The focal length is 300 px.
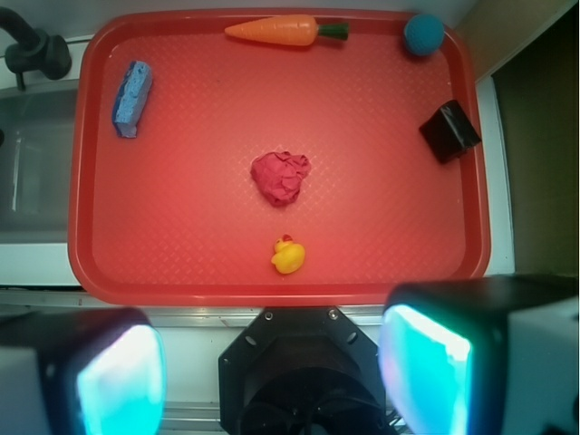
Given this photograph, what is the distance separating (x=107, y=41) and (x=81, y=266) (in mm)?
243

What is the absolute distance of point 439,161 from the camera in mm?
309

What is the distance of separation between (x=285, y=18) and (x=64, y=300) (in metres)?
0.370

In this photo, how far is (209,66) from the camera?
1.032 feet

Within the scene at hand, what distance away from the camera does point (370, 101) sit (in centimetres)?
31.4

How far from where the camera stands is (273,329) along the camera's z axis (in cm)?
26.9

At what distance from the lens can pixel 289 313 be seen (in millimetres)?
280

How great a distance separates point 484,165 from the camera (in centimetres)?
29.6

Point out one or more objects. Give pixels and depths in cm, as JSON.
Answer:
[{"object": "black box", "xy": [449, 132], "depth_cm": 26.7}]

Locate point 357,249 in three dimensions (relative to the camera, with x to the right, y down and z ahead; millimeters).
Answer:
(83, 28, 300)

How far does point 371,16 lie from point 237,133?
18.9 cm

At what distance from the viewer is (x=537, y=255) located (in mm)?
277

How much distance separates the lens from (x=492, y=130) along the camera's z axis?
318mm

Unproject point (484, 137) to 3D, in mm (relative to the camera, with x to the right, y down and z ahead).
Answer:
(232, -94, 317)

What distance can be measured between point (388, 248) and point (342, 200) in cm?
6.7
